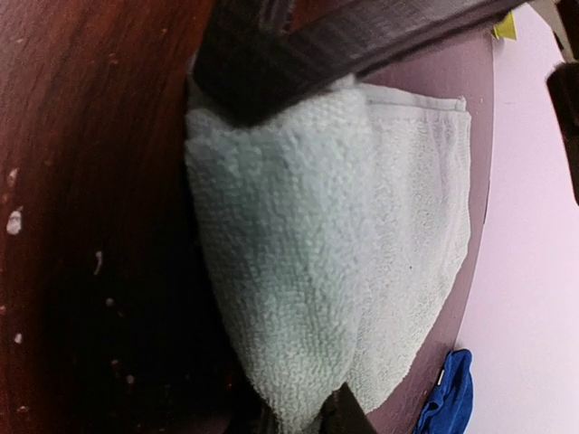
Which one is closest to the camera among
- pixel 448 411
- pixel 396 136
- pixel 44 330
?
pixel 44 330

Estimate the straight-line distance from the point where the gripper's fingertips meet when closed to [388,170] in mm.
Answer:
86

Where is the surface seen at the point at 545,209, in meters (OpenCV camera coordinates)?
(0.438, -0.010, 0.411)

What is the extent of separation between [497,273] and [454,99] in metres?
0.383

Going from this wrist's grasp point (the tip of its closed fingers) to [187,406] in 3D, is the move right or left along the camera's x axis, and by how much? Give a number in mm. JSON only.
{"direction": "left", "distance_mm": 31}

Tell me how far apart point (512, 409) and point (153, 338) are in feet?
2.009

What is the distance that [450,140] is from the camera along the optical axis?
179mm

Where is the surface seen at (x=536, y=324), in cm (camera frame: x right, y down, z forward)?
(41.5, 18.6, 38.6)

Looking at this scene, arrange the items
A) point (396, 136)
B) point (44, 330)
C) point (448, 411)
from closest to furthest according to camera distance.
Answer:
1. point (44, 330)
2. point (396, 136)
3. point (448, 411)

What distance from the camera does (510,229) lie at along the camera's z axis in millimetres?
448

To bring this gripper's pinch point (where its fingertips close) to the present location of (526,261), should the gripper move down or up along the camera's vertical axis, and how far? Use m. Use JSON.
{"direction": "down", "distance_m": 0.026}

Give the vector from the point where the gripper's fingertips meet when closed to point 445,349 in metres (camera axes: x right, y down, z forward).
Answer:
(0.224, 0.145, 0.297)

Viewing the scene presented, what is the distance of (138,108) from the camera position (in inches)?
2.08

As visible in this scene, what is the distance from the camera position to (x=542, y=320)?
1.252 feet

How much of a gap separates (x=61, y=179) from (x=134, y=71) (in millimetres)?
25

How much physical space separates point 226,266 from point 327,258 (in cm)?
2.0

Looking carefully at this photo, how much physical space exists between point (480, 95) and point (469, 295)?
0.334 metres

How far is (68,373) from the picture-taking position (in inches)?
1.81

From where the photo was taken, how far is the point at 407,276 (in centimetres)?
14.8

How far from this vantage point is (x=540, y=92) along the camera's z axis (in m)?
0.427

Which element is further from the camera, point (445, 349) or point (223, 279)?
point (445, 349)

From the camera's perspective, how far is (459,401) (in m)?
0.383

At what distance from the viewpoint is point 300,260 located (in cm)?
5.8

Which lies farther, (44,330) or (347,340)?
(347,340)

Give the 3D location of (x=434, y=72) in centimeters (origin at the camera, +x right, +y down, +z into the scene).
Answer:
(9.6, -9.7, 17.9)

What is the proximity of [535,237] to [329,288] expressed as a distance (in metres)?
0.544
